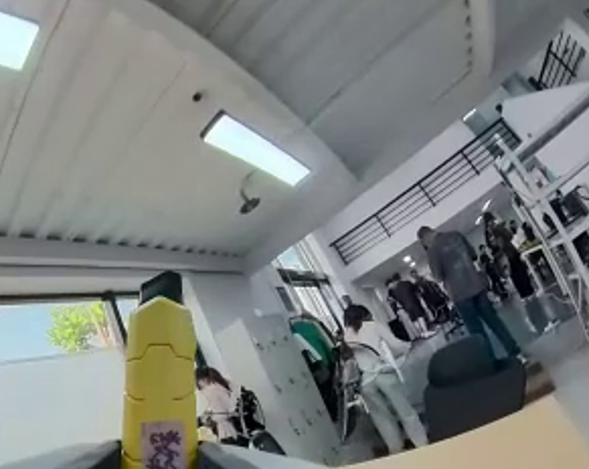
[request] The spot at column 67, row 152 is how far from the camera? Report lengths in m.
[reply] 1.56 meters.
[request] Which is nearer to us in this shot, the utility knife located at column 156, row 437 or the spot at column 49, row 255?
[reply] The utility knife located at column 156, row 437.
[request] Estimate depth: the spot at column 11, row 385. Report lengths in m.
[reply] 1.36 meters.
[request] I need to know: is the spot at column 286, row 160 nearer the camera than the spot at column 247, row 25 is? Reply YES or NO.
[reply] NO.
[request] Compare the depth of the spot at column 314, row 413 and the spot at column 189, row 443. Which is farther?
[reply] The spot at column 314, row 413.
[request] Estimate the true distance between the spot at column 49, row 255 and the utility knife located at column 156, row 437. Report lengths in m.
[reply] 2.58 meters.
